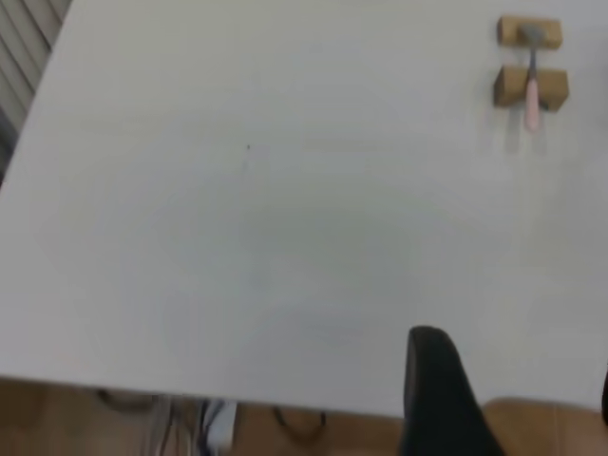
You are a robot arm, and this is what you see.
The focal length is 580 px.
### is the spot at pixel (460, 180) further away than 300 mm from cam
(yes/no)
yes

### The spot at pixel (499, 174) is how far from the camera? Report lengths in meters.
0.549 m

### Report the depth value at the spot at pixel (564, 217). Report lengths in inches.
20.9 in

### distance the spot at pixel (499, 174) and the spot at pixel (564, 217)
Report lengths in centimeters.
6.9 cm

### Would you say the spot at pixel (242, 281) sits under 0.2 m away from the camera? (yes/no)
no

